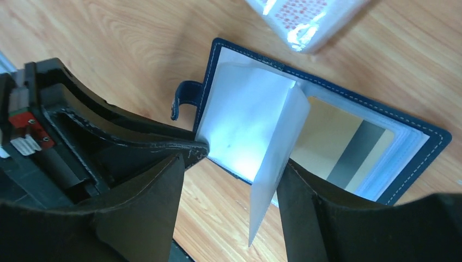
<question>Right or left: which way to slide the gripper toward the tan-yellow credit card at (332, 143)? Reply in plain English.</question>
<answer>The lateral correction needed for the tan-yellow credit card at (332, 143) is to the right.</answer>
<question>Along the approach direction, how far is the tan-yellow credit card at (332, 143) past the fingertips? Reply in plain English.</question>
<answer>In the gripper's forward direction, the gap from the tips to the tan-yellow credit card at (332, 143) measures 15 mm.</answer>
